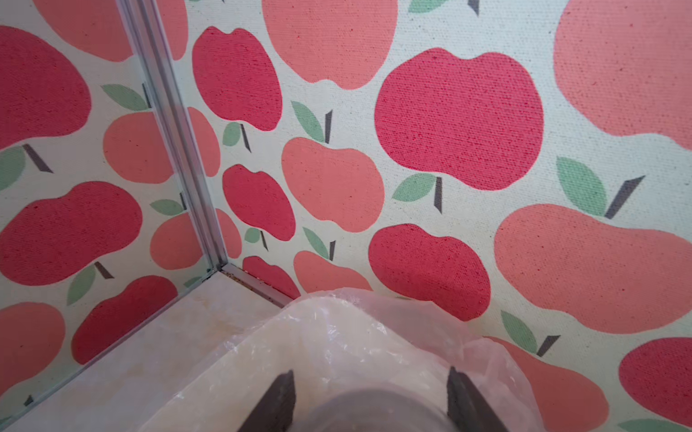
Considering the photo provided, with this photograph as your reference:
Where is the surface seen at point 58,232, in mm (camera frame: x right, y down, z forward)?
(-446, 24, 511)

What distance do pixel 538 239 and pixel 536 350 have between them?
6.22 inches

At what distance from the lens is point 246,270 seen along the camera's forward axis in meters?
0.73

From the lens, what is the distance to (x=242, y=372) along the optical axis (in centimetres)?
25.5

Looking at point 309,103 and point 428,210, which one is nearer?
point 428,210

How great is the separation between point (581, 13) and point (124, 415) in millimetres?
724

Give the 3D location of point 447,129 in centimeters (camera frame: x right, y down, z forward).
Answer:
(11.8, -9.3, 34.2)

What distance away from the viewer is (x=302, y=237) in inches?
22.17

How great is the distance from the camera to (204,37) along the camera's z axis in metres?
0.49

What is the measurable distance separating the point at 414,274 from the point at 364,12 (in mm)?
328

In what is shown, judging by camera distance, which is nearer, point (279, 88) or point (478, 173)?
point (478, 173)

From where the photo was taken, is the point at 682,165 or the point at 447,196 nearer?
the point at 682,165

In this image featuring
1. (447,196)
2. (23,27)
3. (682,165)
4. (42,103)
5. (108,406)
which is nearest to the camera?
(682,165)

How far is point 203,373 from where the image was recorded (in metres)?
0.24

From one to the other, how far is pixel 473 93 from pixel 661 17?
0.483 feet

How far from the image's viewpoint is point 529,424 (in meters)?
0.20

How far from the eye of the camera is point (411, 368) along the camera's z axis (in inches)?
9.42

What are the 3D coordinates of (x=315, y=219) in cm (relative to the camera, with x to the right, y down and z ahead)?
(-4.8, 0.5, 52.4)

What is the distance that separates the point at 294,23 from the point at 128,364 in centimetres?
57.2

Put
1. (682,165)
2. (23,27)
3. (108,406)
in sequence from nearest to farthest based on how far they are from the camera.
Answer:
(682,165) < (23,27) < (108,406)

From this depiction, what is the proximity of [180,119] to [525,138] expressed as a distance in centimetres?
58.0

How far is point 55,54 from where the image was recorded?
0.46 meters

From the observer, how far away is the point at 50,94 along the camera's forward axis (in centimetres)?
46.3
